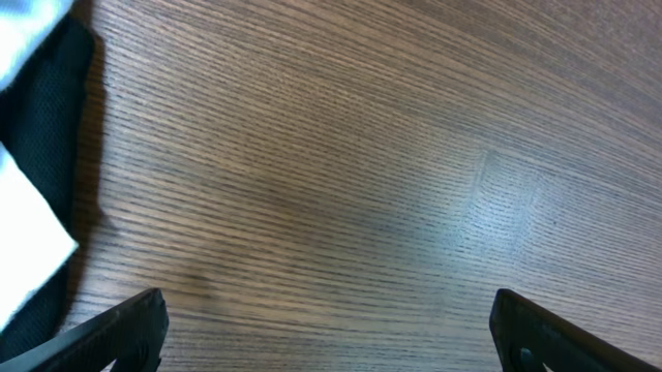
(1) Estimate the real-world distance between pixel (444, 324) and pixel (587, 207). Tell me briefly.
Solution: That's roughly 10.9 centimetres.
(2) Report the point-to-point distance between pixel (176, 335) and pixel (480, 336). Tell me briefly.
Solution: 14.3 centimetres or so.
(3) Depth of pixel (587, 207) from the viewer? Tell me briefly.
Solution: 18.8 centimetres or so.
(4) How far would I have to move to get from pixel (164, 233) to pixel (313, 78) in a straight line? Tell me briefly.
Solution: It's about 7.9 centimetres.
(5) What's the depth of pixel (480, 336) in this frame? Tell me briefly.
Solution: It's roughly 17.1 centimetres from the lens.
(6) What is the depth value of pixel (578, 49)? Tell me briefly.
Solution: Depth: 17.3 centimetres.
(7) Need depth of pixel (444, 324) from the camera. Tell me briefly.
Solution: Roughly 16.2 centimetres.
(8) Need depth of pixel (313, 78) from the camera. Tell me briefly.
Solution: Roughly 12.9 centimetres from the viewpoint.
